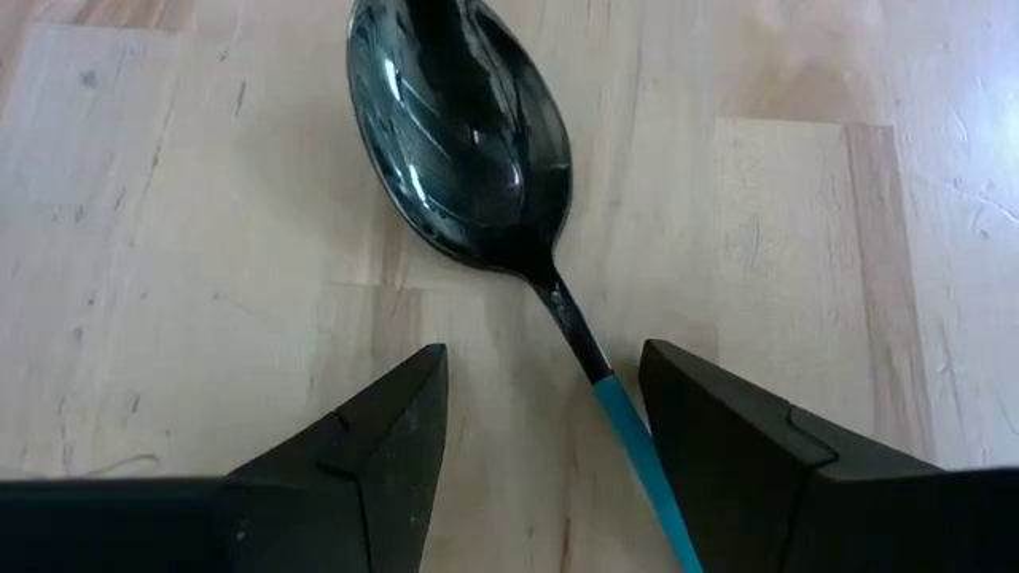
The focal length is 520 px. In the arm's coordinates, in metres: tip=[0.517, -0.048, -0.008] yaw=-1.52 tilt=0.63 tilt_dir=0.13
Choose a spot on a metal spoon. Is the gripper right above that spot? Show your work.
Metal spoon: pixel (462, 126)
Where the gripper would land: (557, 372)
Offset right in the image ≈ -0.018 m
Offset up in the image ≈ 0.044 m
Image right, in the arm's axes = (cos(yaw), sin(yaw)) = (cos(-1.52), sin(-1.52)) = (0.051, -0.999)
Image up, in the arm's axes = (-sin(yaw), cos(yaw)) = (0.999, 0.051)
Move = offset right × image right + offset up × image up = -0.018 × (0.051, -0.999) + 0.044 × (0.999, 0.051) = (0.043, 0.020) m
Target = tip + move = (0.517, -0.048) + (0.043, 0.020) = (0.560, -0.028) m
Length of the move = √(0.043² + 0.020²) = 0.047 m
Lined up (within 0.02 m)? 0.047 ≥ 0.02, so no
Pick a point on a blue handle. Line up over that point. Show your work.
Blue handle: pixel (613, 398)
Where the gripper would land: (557, 372)
Offset right in the image ≈ 0.011 m
Offset up in the image ≈ -0.006 m
Image right, in the arm's axes = (cos(yaw), sin(yaw)) = (cos(-1.52), sin(-1.52)) = (0.051, -0.999)
Image up, in the arm's axes = (-sin(yaw), cos(yaw)) = (0.999, 0.051)
Move = offset right × image right + offset up × image up = 0.011 × (0.051, -0.999) + (-0.006) × (0.999, 0.051) = (-0.005, -0.011) m
Target = tip + move = (0.517, -0.048) + (-0.005, -0.011) = (0.512, -0.059) m
Length of the move = √((-0.005)² + (-0.011)²) = 0.012 m
Lined up before the move (within 0.02 m)? 0.012 < 0.02, so yes
